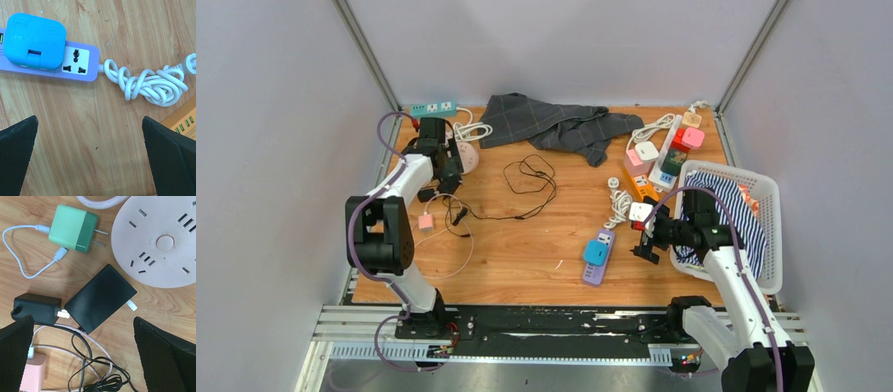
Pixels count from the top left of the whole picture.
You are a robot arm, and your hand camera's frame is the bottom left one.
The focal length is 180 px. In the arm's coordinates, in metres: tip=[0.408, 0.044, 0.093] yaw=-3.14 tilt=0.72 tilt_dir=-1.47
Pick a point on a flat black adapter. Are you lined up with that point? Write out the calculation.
Flat black adapter: at (101, 298)
Spot straight below the gripper: (86, 305)
Offset right in the image ≈ 0.016 m
Offset up in the image ≈ 0.009 m
Image right, in the arm's axes = (cos(yaw), sin(yaw)) = (cos(-3.14), sin(-3.14)) = (-1.000, -0.002)
Image up, in the arm's axes = (-sin(yaw), cos(yaw)) = (0.002, -1.000)
Move = offset right * image right + offset up * image up = 0.016 * (-1.000, -0.002) + 0.009 * (0.002, -1.000) = (-0.016, -0.009) m
New position = tip + move = (0.408, 0.044) + (-0.016, -0.009) = (0.392, 0.035) m
Distance to move = sqrt((-0.016)^2 + (-0.009)^2) = 0.018 m
Lined up (within 0.02 m)? 0.018 < 0.02, so yes
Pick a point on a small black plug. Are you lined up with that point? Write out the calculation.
Small black plug: at (37, 308)
Spot straight below the gripper: (86, 305)
Offset right in the image ≈ -0.055 m
Offset up in the image ≈ -0.004 m
Image right, in the arm's axes = (cos(yaw), sin(yaw)) = (cos(-3.14), sin(-3.14)) = (-1.000, -0.002)
Image up, in the arm's axes = (-sin(yaw), cos(yaw)) = (0.002, -1.000)
Move = offset right * image right + offset up * image up = -0.055 * (-1.000, -0.002) + (-0.004) * (0.002, -1.000) = (0.055, 0.004) m
New position = tip + move = (0.408, 0.044) + (0.055, 0.004) = (0.463, 0.048) m
Distance to move = sqrt(0.055^2 + 0.004^2) = 0.055 m
Lined up (within 0.02 m)? 0.055 >= 0.02, so no
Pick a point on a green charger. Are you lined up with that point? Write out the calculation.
Green charger: at (75, 228)
Spot straight below the gripper: (86, 305)
Offset right in the image ≈ -0.014 m
Offset up in the image ≈ 0.082 m
Image right, in the arm's axes = (cos(yaw), sin(yaw)) = (cos(-3.14), sin(-3.14)) = (-1.000, -0.002)
Image up, in the arm's axes = (-sin(yaw), cos(yaw)) = (0.002, -1.000)
Move = offset right * image right + offset up * image up = -0.014 * (-1.000, -0.002) + 0.082 * (0.002, -1.000) = (0.014, -0.082) m
New position = tip + move = (0.408, 0.044) + (0.014, -0.082) = (0.422, -0.038) m
Distance to move = sqrt(0.014^2 + (-0.082)^2) = 0.083 m
Lined up (within 0.02 m)? 0.083 >= 0.02, so no
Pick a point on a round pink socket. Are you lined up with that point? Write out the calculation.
Round pink socket: at (175, 239)
Spot straight below the gripper: (86, 305)
Offset right in the image ≈ 0.078 m
Offset up in the image ≈ 0.068 m
Image right, in the arm's axes = (cos(yaw), sin(yaw)) = (cos(-3.14), sin(-3.14)) = (-1.000, -0.002)
Image up, in the arm's axes = (-sin(yaw), cos(yaw)) = (0.002, -1.000)
Move = offset right * image right + offset up * image up = 0.078 * (-1.000, -0.002) + 0.068 * (0.002, -1.000) = (-0.078, -0.068) m
New position = tip + move = (0.408, 0.044) + (-0.078, -0.068) = (0.330, -0.024) m
Distance to move = sqrt((-0.078)^2 + (-0.068)^2) = 0.103 m
Lined up (within 0.02 m)? 0.103 >= 0.02, so no
